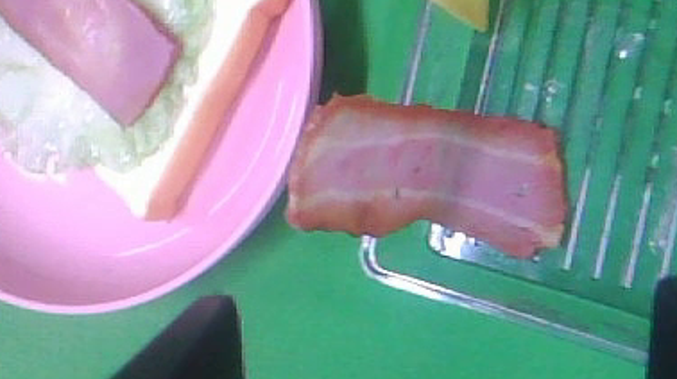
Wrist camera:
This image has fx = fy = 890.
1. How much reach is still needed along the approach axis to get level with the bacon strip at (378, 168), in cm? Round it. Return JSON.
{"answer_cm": 16}
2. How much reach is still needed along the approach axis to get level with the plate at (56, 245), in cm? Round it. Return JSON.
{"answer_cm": 24}
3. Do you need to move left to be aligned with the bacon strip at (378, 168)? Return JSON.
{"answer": true}
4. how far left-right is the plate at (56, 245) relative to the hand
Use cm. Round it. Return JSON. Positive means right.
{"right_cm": -15}
